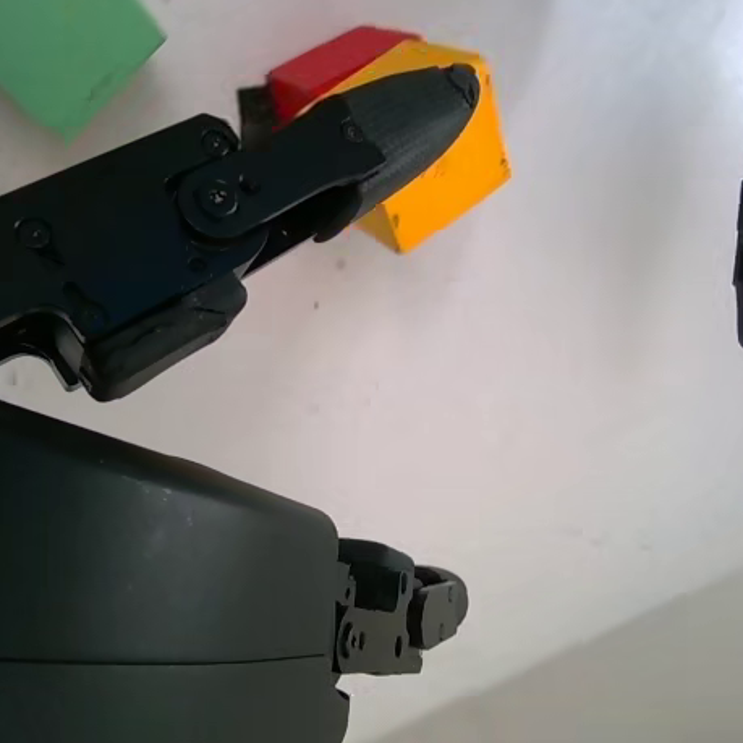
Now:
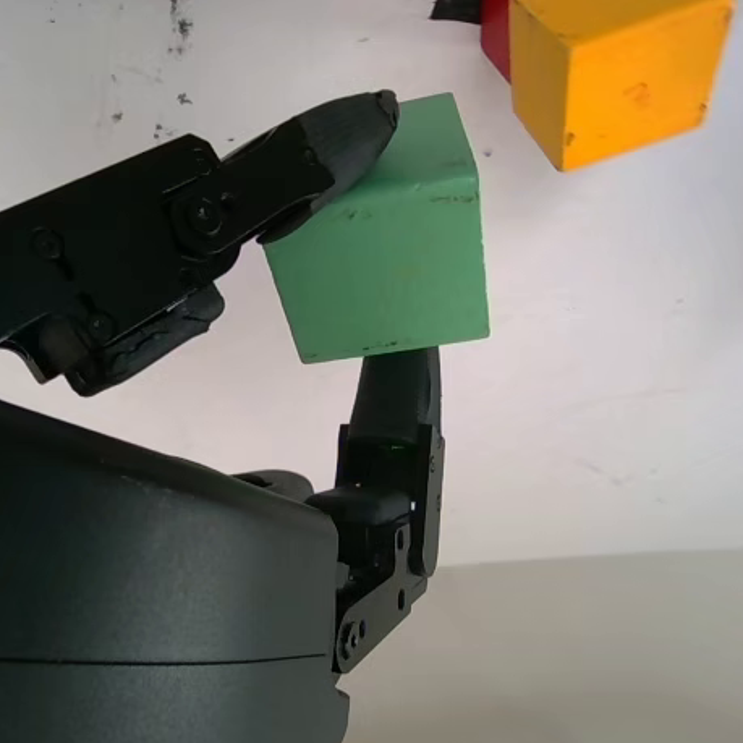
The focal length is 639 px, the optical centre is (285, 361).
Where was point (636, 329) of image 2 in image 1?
[547, 386]
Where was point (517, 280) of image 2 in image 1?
[417, 375]
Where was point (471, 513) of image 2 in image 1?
[470, 628]
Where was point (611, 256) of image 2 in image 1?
[494, 326]
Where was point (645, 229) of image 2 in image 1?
[513, 291]
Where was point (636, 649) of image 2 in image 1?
[695, 718]
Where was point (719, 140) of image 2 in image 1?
[542, 196]
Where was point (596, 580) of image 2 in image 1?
[622, 653]
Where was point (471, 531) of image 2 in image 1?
[478, 647]
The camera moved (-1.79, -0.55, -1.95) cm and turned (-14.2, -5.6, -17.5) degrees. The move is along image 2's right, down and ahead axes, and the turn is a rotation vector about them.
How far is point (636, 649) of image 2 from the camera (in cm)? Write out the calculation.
Match in image 1: (695, 718)
Lens distortion: small
Without the rotation = (695, 718) rotated by (14.2, 5.6, 17.5) degrees = (632, 652)
Shift in x = 632 - 636 = -4 px, too small to triangulate
Depth by eye ~ 73.2 cm
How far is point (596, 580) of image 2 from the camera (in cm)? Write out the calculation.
Match in image 1: (622, 653)
Lens distortion: small
Without the rotation = (622, 653) rotated by (14.2, 5.6, 17.5) degrees = (591, 579)
Shift in x = 591 - 596 = -5 px, too small to triangulate
Depth by eye ~ 77.4 cm
